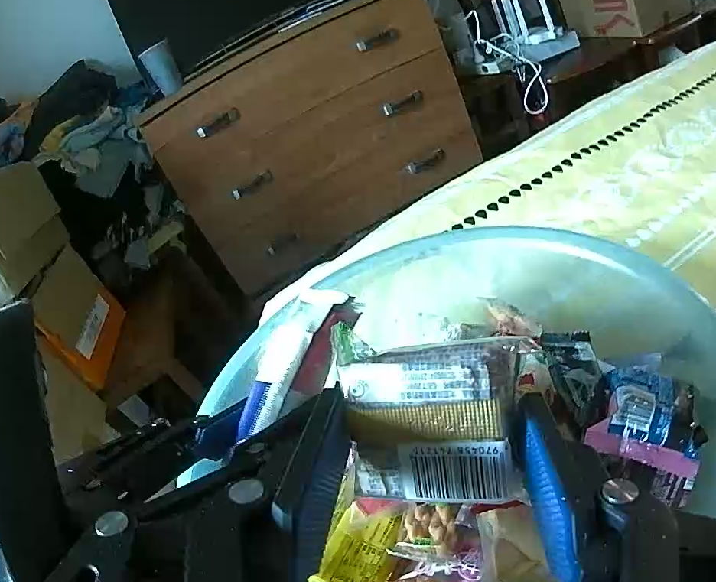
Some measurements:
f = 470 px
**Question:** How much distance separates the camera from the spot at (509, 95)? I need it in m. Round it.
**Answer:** 1.27 m

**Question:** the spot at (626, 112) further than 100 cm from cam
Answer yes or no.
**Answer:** no

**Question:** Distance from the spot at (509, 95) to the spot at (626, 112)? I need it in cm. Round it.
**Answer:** 73 cm

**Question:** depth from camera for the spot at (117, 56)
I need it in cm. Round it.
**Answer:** 116 cm

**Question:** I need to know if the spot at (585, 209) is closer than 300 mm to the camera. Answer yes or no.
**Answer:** no

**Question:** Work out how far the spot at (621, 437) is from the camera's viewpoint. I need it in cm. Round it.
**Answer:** 19 cm

